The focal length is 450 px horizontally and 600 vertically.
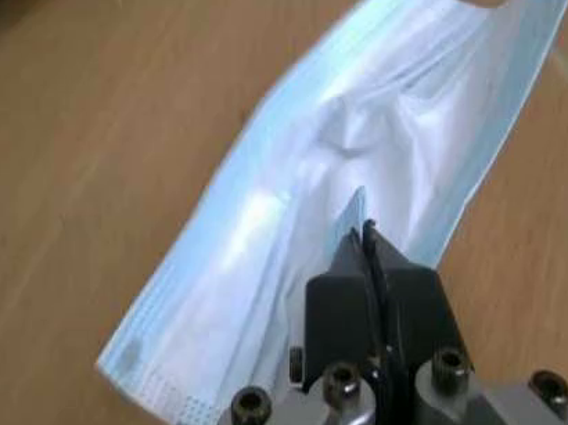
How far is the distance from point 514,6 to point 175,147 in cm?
15.9

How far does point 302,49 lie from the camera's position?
0.220m

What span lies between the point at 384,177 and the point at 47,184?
0.573 feet

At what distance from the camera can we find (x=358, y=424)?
3.26 inches

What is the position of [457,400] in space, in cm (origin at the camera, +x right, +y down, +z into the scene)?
(3.4, 2.8, 8.4)

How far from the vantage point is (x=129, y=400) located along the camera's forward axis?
169 millimetres

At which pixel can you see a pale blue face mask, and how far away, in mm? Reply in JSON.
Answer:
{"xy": [334, 184], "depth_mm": 167}

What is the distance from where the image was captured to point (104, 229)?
0.696 feet

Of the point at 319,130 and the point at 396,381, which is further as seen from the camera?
the point at 319,130

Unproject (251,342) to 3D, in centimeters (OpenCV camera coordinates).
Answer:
(-1.1, 3.5, 15.9)

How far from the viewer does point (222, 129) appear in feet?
0.706

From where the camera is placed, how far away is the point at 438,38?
0.182m

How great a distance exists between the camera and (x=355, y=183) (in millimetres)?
164

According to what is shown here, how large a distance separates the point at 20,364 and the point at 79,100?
0.379 feet

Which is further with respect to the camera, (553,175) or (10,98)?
(10,98)

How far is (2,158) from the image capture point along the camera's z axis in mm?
260

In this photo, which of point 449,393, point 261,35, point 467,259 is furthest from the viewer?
point 261,35
